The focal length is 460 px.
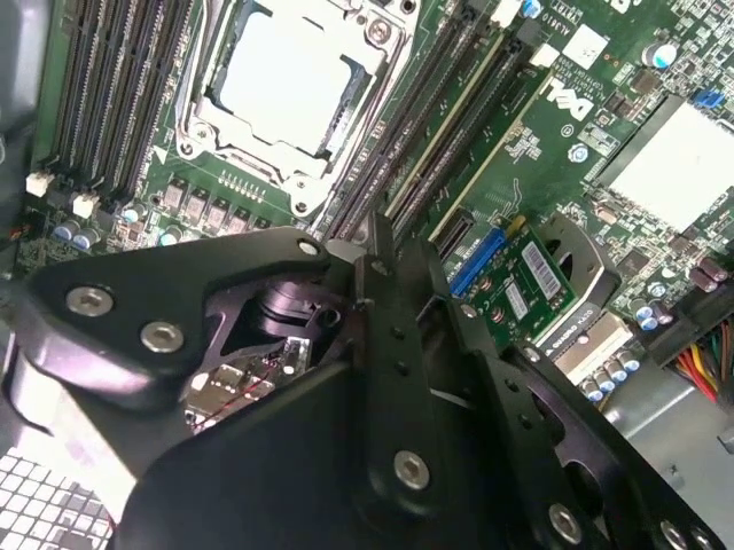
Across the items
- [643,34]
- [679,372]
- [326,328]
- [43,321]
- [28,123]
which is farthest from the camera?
[679,372]

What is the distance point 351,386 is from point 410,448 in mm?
19

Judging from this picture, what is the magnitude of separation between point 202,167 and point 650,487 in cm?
19.5

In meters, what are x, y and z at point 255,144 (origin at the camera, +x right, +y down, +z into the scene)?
(-0.047, -0.054, 0.192)

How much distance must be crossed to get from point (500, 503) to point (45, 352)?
7.3cm

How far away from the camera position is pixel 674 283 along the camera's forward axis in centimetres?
22.7

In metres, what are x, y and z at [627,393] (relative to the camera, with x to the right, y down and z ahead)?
(0.149, 0.069, 0.256)

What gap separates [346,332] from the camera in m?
0.105

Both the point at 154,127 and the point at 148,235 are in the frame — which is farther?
the point at 148,235

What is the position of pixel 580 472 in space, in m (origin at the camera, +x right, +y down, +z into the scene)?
(0.048, 0.045, 0.101)

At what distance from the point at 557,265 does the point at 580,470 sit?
0.087 metres

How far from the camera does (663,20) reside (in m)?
0.167

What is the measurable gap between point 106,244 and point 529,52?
0.695 ft

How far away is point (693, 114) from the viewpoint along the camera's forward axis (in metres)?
0.176

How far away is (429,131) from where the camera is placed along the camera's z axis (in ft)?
0.623

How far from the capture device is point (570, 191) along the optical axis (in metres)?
0.203

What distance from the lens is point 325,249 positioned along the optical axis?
121 millimetres

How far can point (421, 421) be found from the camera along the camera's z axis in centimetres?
7.4

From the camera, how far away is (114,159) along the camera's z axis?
7.83 inches

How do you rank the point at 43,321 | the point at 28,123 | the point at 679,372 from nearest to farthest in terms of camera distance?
the point at 43,321 → the point at 28,123 → the point at 679,372

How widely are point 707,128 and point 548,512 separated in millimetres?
181

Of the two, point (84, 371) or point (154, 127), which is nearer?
point (84, 371)

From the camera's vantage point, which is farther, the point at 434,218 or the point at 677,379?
the point at 677,379
